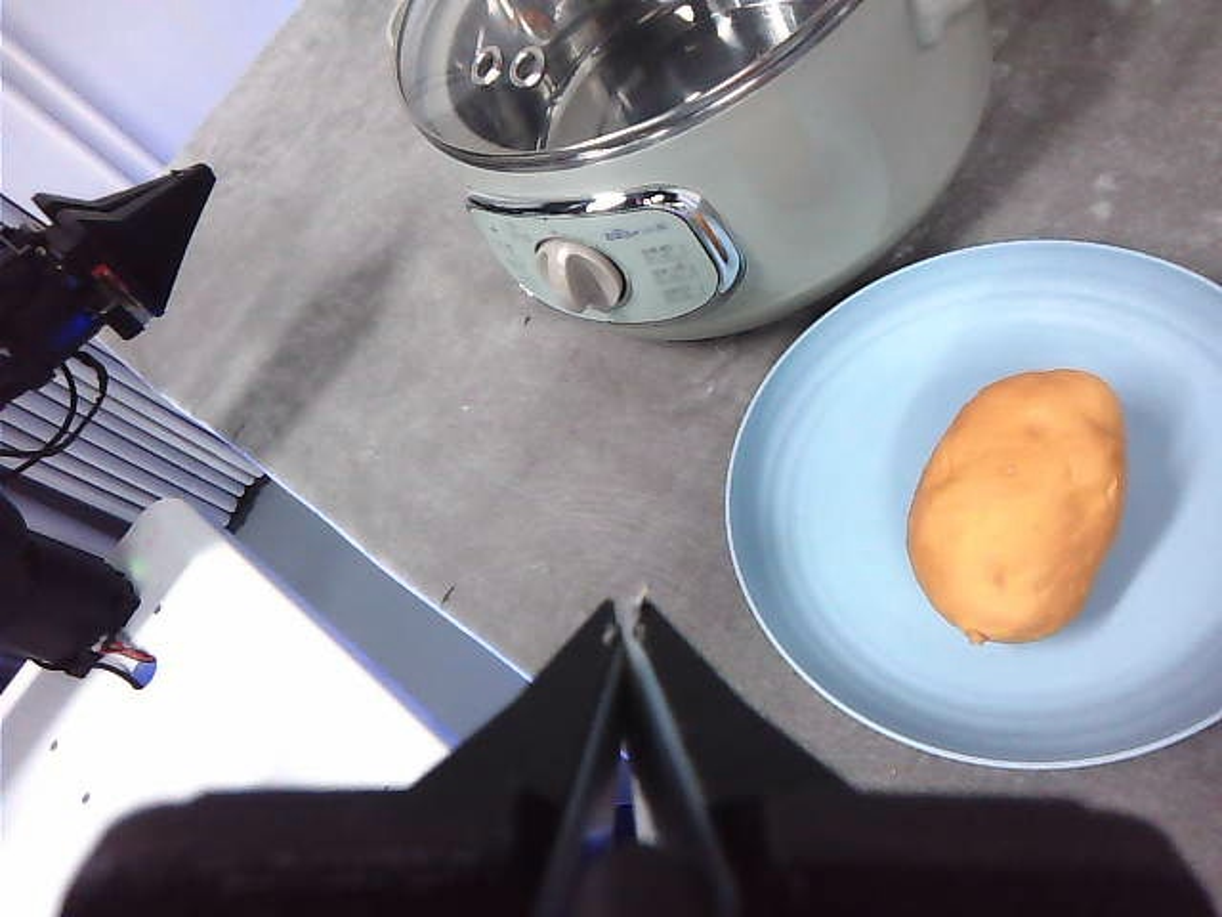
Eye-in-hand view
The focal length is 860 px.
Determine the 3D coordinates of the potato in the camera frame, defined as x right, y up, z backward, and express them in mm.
(119, -17, -264)

